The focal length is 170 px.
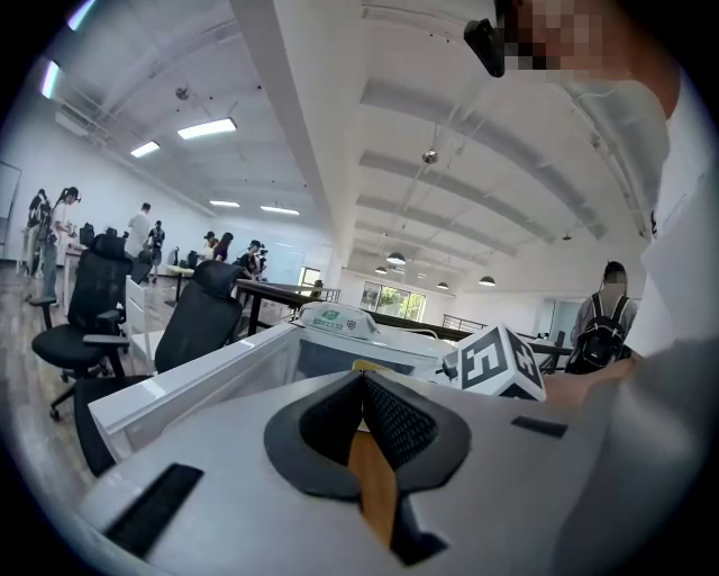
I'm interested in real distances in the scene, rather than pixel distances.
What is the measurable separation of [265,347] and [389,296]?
5.646 metres

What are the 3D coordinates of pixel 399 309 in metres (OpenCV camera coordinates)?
(1.305, 0.819, 5.725)

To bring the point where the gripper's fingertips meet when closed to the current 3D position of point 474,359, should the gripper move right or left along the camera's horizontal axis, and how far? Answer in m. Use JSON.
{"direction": "right", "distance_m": 0.105}

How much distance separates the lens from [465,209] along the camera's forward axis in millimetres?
3508

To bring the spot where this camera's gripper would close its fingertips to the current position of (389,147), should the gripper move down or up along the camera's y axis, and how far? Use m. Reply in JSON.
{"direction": "up", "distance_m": 2.474}

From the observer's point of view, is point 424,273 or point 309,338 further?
point 424,273

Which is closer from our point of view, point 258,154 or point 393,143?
point 393,143

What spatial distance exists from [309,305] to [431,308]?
6.048 metres

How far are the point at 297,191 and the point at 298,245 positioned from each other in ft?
5.244

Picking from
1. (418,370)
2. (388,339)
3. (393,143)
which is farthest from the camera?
(393,143)

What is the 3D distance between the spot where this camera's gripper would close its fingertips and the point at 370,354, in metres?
0.279

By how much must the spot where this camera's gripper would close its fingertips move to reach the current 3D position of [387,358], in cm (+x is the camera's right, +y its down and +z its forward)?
(5.0, 11.0, 25.6)

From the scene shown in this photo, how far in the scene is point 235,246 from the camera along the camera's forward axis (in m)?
4.833

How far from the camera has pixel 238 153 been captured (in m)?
2.736

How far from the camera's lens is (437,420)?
0.052 m

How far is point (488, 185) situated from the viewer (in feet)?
8.421

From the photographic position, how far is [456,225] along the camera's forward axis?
4.228m

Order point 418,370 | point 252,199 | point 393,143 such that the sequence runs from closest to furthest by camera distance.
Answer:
point 418,370
point 393,143
point 252,199

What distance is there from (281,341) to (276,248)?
215.22 inches

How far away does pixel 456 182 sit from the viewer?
284.5cm

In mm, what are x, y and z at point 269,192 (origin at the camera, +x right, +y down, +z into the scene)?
(-2705, -2735, 4271)

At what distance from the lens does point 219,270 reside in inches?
25.54

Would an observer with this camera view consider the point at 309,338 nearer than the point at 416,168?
Yes

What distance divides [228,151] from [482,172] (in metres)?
5.241

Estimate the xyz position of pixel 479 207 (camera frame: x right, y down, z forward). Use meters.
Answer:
(2.698, -1.803, 3.244)

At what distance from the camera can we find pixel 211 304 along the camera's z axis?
23.98 inches
